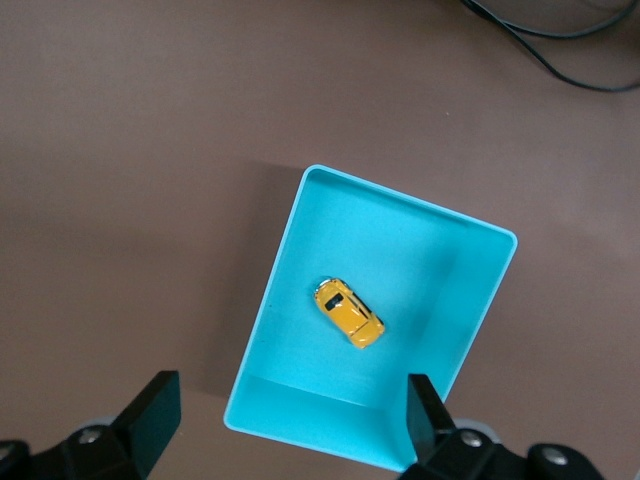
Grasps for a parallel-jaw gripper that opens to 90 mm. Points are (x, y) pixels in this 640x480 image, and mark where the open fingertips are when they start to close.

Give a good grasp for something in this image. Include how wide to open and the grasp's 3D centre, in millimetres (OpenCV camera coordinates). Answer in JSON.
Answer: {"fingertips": [[431, 228], [451, 187]], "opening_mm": 50, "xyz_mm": [132, -37, 431]}

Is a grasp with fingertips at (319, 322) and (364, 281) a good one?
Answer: Yes

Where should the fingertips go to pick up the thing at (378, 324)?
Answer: [[330, 324], [366, 292]]

